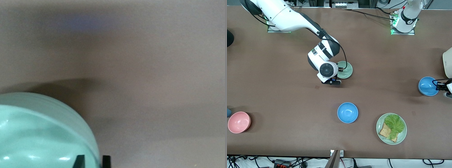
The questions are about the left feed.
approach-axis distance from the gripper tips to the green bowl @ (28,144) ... 0.026 metres.
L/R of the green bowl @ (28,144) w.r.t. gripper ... Left.
